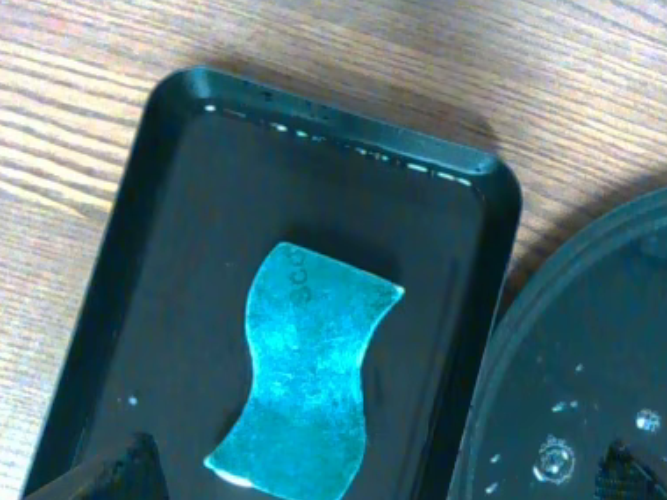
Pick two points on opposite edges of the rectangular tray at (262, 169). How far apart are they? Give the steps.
Physical size ≈ 19.6 cm
Edge pixels: (86, 295), (468, 410)
Size in pixels = √((468 - 86)² + (410 - 295)²) = 399 px
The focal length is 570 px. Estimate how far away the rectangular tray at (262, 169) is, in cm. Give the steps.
Depth = focal length · physical size / size in pixels = 570 · 19.6 / 399 = 28.0 cm
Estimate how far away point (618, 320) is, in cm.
32.3
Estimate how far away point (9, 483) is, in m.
0.28
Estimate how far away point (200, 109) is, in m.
0.30
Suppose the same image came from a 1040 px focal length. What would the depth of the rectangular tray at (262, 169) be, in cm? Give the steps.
Depth = focal length · physical size / size in pixels = 1040 · 19.6 / 399 = 51.1 cm
